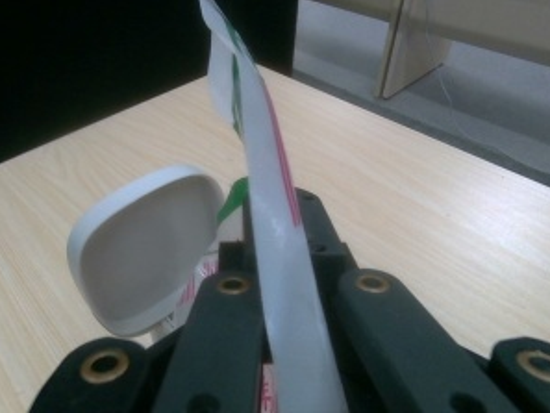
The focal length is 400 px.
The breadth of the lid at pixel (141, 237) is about 7.2 centimetres.
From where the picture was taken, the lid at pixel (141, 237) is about 16.8 centimetres away.
